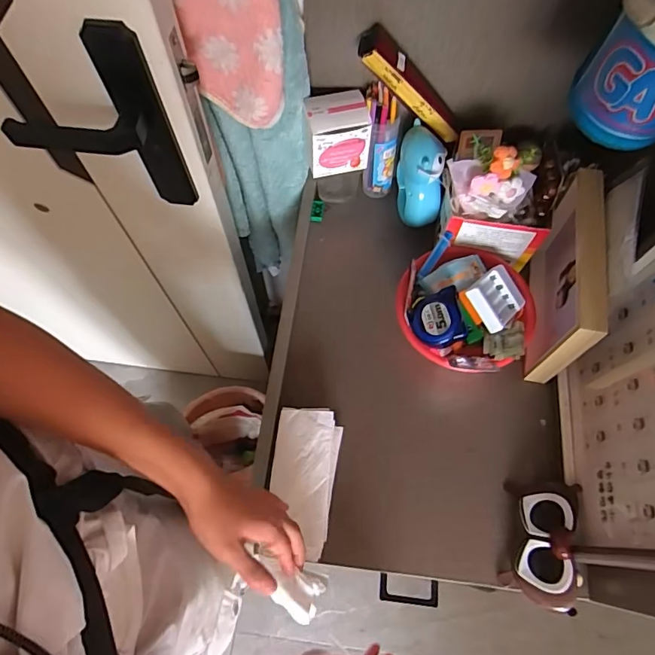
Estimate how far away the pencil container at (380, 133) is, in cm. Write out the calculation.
Edge pixels: (383, 82), (377, 197)
Physical size: about 16.5 cm
Size in the image = sqrt((383 - 377)^2 + (197 - 82)^2) = 115 px
Focal length: about 460 px
Depth = focal length * physical size / size in the image = 460 * 16.5 / 115 = 66.0 cm
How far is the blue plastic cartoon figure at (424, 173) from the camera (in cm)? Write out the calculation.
Edge pixels: (418, 118), (407, 226)
Physical size: about 15.3 cm
Size in the image = sqrt((418 - 407)^2 + (226 - 118)^2) = 109 px
Depth = focal length * physical size / size in the image = 460 * 15.3 / 109 = 64.6 cm
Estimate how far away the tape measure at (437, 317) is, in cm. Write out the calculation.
Edge pixels: (412, 331), (460, 311)
Physical size: about 6.6 cm
Size in the image = sqrt((460 - 412)^2 + (331 - 311)^2) = 52 px
Depth = focal length * physical size / size in the image = 460 * 6.6 / 52 = 58.4 cm
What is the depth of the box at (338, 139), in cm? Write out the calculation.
Edge pixels: (338, 92), (338, 175)
Physical size: about 11.2 cm
Size in the image = 175 - 92 = 83 px
Depth = focal length * physical size / size in the image = 460 * 11.2 / 83 = 62.1 cm
